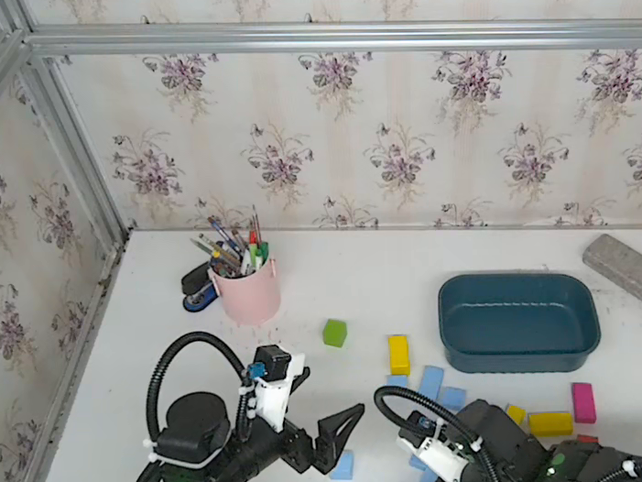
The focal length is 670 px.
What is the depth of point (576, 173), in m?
1.188
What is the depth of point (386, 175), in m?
1.187
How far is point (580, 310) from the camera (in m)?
1.073
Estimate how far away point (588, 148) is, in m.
1.162
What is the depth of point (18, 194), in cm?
96.6
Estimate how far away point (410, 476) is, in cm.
92.3
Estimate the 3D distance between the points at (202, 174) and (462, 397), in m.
0.591
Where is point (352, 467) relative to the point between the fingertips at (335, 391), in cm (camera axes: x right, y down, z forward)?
1.0, 12.1, 10.6
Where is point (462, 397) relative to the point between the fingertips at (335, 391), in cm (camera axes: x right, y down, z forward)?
16.7, 3.6, 18.9
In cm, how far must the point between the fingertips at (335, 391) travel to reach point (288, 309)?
33.1
